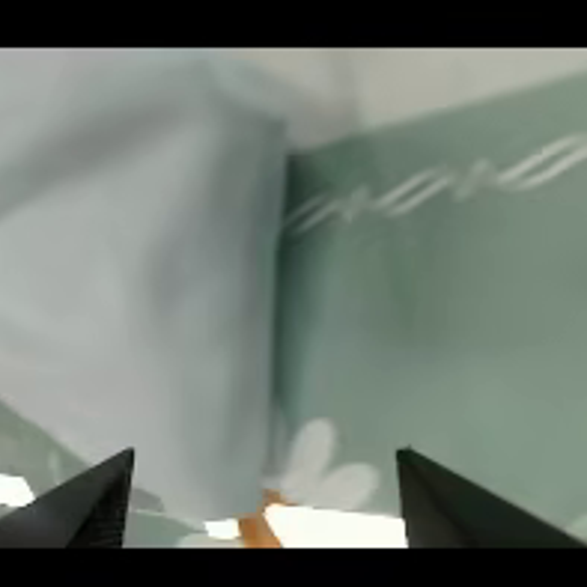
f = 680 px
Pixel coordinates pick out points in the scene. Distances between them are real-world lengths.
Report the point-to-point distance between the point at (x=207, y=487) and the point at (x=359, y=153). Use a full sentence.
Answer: Measured point to point, the point at (x=207, y=487) and the point at (x=359, y=153) are 13.7 centimetres apart.
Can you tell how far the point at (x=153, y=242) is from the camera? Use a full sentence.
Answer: The scene depth at the point at (x=153, y=242) is 23.6 centimetres.
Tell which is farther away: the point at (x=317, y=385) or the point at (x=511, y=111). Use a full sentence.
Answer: Between the point at (x=317, y=385) and the point at (x=511, y=111), the object deeper in the scene is the point at (x=317, y=385).
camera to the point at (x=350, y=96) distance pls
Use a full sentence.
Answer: The distance from the camera to the point at (x=350, y=96) is 19.6 centimetres.
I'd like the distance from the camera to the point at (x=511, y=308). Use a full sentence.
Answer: The distance from the camera to the point at (x=511, y=308) is 18.5 centimetres.
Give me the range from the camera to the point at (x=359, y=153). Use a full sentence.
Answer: The depth of the point at (x=359, y=153) is 20.0 centimetres.
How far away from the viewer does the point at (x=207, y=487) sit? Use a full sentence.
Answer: Looking through the camera, the point at (x=207, y=487) is about 25.6 centimetres away.
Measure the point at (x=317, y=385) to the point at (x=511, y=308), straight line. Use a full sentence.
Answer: The actual distance between the point at (x=317, y=385) and the point at (x=511, y=308) is close to 7.5 centimetres.
